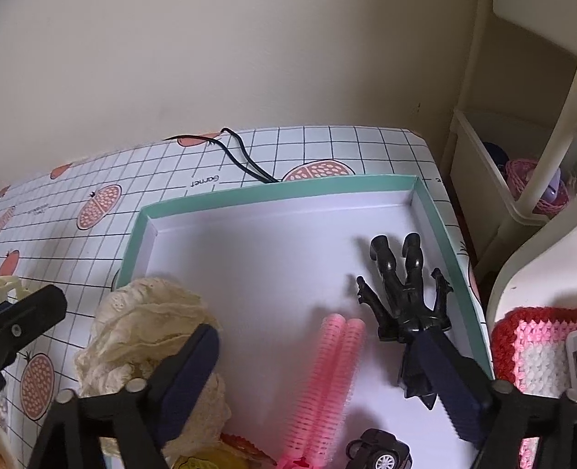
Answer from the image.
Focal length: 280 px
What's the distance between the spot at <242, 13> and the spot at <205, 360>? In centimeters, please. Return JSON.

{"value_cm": 36.7}

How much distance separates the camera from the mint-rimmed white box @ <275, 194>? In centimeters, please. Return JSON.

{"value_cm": 21.6}

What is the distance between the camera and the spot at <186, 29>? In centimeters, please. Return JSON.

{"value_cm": 28.4}

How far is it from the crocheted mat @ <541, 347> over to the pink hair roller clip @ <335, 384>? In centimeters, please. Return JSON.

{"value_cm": 16.7}

